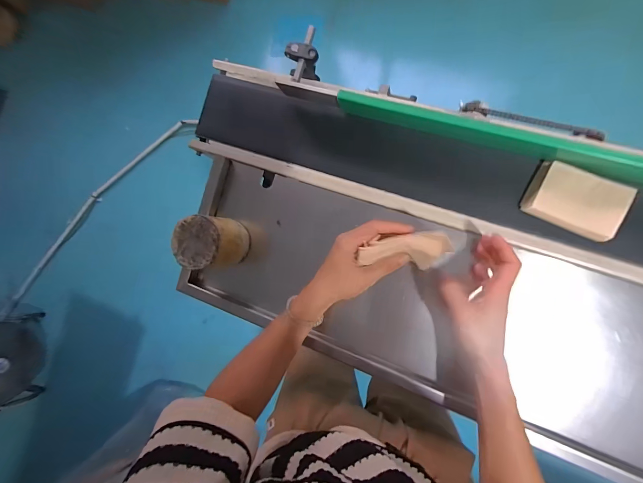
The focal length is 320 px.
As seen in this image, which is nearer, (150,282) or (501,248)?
(501,248)

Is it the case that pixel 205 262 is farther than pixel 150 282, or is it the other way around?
pixel 150 282

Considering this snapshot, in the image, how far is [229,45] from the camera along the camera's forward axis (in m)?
1.64

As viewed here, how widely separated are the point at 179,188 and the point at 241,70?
134.6cm

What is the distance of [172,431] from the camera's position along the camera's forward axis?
1.022 feet

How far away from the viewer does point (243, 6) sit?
1.52 m

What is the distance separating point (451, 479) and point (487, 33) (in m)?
1.35

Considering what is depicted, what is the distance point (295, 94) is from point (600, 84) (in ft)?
3.60

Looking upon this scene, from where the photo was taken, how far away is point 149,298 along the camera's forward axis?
63.40 inches

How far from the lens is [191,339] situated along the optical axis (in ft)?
5.39

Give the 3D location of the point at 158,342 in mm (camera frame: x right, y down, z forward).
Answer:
(-814, 504, 1593)

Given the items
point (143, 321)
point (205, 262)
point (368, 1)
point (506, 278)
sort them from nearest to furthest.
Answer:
point (506, 278) < point (205, 262) < point (368, 1) < point (143, 321)

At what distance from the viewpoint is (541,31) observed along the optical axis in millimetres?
1022

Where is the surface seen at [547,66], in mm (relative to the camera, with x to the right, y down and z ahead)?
(746, -578, 1050)

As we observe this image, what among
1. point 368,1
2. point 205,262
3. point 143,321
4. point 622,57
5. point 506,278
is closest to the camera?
point 506,278

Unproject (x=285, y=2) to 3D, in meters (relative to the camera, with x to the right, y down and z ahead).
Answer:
(-0.169, -1.133, 1.513)

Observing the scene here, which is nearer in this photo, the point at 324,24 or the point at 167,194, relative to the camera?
the point at 324,24

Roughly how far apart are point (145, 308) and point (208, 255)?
1.38 meters

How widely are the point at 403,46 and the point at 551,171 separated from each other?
124.9 centimetres

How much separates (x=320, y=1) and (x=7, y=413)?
236.0 cm

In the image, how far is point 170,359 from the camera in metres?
1.60

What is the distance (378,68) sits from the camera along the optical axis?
1.53m

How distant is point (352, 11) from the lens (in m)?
1.47
